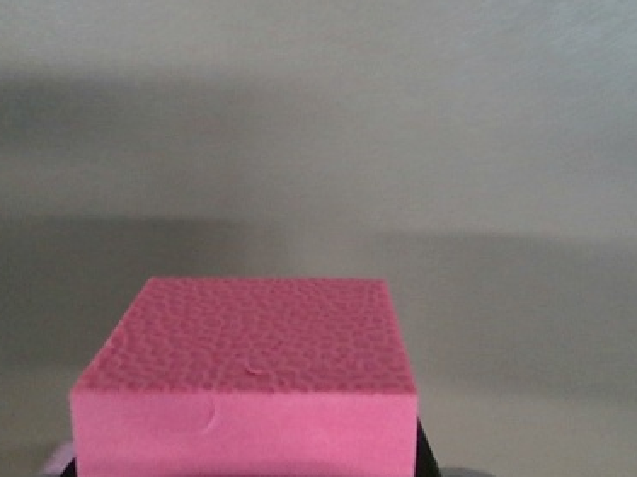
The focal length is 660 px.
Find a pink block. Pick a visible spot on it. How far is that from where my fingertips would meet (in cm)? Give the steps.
Where the fingertips would meet: pixel (262, 426), depth ≈ 16.4 cm
Pink block: pixel (246, 409), depth ≈ 10.5 cm
Ahead = object depth - fingertip depth = 10.5 - 16.4 = -5.9 cm
Right of the fingertips ≈ 0.1 cm
Down from the fingertips ≈ -2.4 cm
Distance = sqrt(ahead^2 + right^2 + down^2) = sqrt((-5.9)^2 + 0.1^2 + (-2.4)^2) = 6.4 cm
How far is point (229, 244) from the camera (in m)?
0.275
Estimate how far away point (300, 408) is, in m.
0.105
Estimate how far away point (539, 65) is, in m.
0.253
